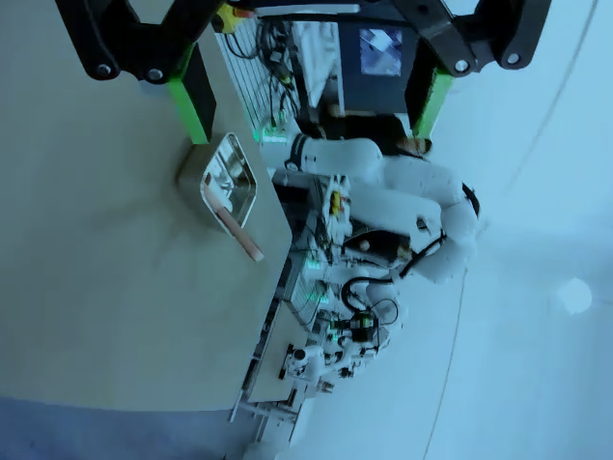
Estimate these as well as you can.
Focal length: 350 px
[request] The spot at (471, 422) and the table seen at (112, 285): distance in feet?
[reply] 15.2 ft
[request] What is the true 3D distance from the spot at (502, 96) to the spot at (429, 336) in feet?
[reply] 10.4 ft
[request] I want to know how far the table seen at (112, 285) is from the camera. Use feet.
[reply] 1.4 ft
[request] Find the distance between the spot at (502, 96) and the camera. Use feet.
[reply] 8.3 ft
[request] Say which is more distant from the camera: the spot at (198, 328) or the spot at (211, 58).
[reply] the spot at (198, 328)
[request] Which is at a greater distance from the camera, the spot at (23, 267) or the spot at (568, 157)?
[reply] the spot at (568, 157)
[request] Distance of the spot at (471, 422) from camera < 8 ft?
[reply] no
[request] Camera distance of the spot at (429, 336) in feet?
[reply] 14.3 ft
